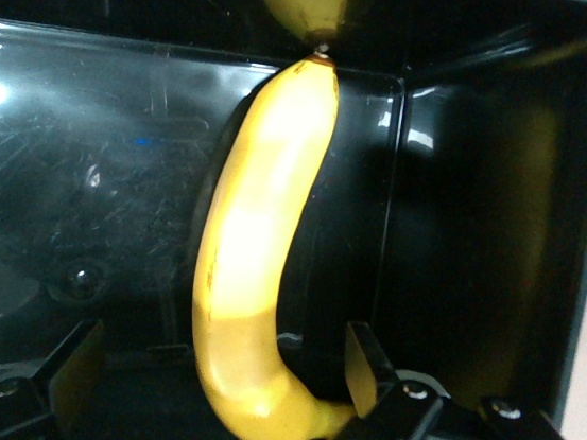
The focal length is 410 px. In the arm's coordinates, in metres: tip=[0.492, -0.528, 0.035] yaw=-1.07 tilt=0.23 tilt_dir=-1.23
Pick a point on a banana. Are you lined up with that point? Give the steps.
Banana: at (253, 250)
Spot straight below the gripper: (223, 342)
Offset right in the picture ≈ 0.013 m
Offset up in the picture ≈ 0.038 m
Picture right, in the arm's axes = (cos(yaw), sin(yaw)) = (cos(-1.07), sin(-1.07)) = (0.480, -0.877)
Picture up, in the arm's axes = (-sin(yaw), cos(yaw)) = (0.877, 0.480)
Move = offset right · picture right + offset up · picture up = 0.013 · (0.480, -0.877) + 0.038 · (0.877, 0.480) = (0.040, 0.007) m
Goal = tip + move = (0.492, -0.528) + (0.040, 0.007) = (0.532, -0.521) m
Length of the move = √(0.040² + 0.007²) = 0.041 m
Lined up (within 0.02 m)? 0.041 ≥ 0.02, so no
